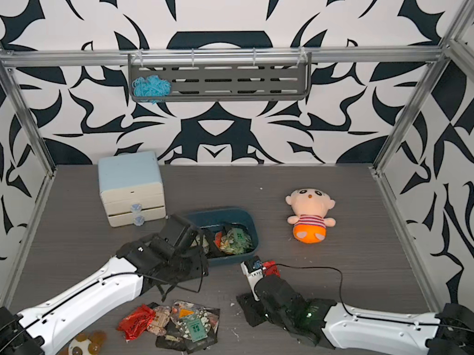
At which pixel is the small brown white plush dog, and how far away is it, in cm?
(81, 352), 80.3 cm
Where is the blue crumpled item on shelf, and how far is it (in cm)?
(151, 87), 92.0 cm
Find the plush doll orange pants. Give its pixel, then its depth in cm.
(311, 206), 102.3 cm
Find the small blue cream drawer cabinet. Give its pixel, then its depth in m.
(130, 184), 0.967 m
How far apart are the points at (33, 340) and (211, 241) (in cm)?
61.5
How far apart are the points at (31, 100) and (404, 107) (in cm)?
114.6
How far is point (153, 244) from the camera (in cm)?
63.6
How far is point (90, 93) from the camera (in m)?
1.03
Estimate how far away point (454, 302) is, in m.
0.93
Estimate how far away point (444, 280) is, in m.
0.95
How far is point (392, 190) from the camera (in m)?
1.22
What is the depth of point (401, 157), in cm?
115.6
